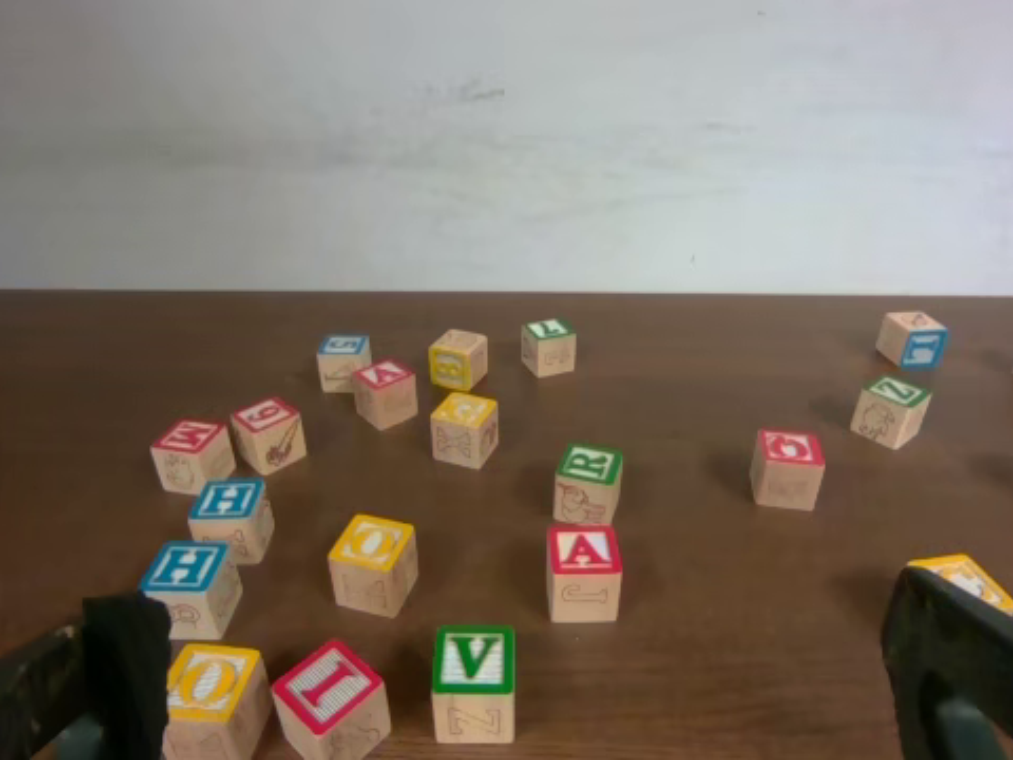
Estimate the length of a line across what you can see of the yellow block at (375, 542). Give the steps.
True span ≈ 2.9 cm
Edges: (342, 535), (402, 549)
Span in the image = sqrt((402 - 342)^2 + (549 - 535)^2) = 62 px
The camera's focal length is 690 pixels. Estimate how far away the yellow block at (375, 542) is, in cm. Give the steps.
Depth = focal length * true span / span in the image = 690 * 2.9 / 62 = 32.3 cm
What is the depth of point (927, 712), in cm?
8.2
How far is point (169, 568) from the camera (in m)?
0.293
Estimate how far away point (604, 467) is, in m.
0.353
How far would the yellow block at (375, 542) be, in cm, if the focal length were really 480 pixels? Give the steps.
Depth = focal length * true span / span in the image = 480 * 2.9 / 62 = 22.5 cm
